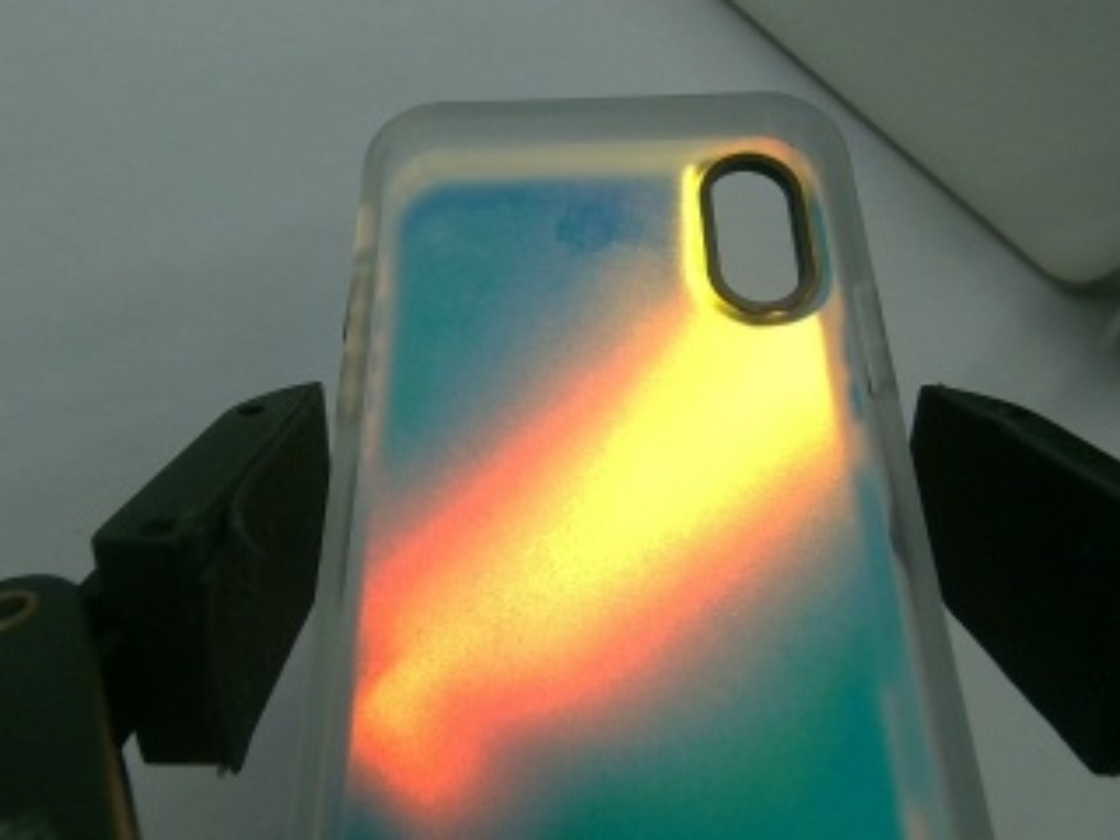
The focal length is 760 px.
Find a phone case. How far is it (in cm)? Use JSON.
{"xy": [628, 656], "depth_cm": 7.6}
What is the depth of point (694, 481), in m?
0.083
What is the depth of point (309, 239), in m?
0.193
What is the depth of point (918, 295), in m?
0.269
